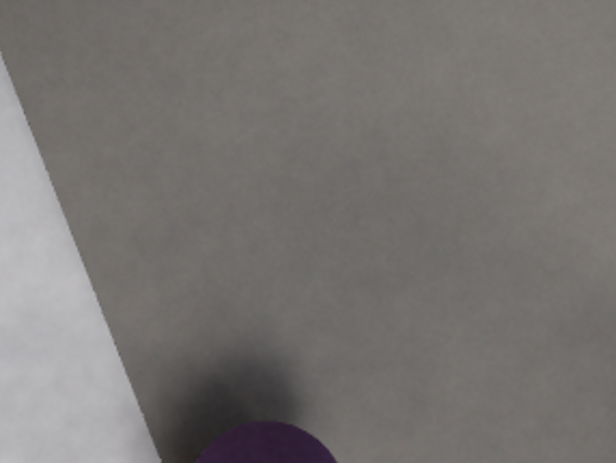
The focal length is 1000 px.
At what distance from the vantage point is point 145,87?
23.5cm

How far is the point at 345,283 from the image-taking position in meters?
0.28

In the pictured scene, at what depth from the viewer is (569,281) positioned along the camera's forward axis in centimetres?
30.6

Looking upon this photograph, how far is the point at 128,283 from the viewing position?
9.89 inches
